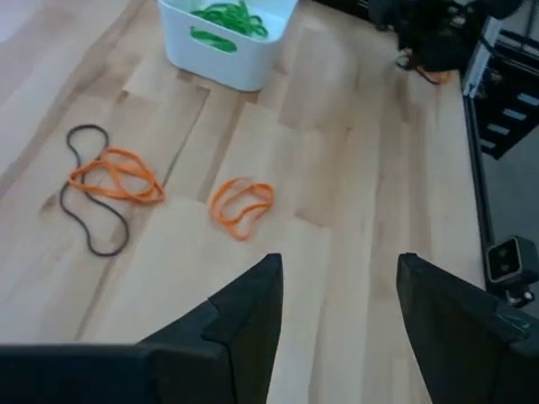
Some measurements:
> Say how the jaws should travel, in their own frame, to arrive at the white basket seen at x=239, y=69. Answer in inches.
left by 3.6 / up by 2.4 / forward by 14.1
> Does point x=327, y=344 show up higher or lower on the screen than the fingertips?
lower
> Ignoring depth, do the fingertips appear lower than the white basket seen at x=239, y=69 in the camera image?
yes
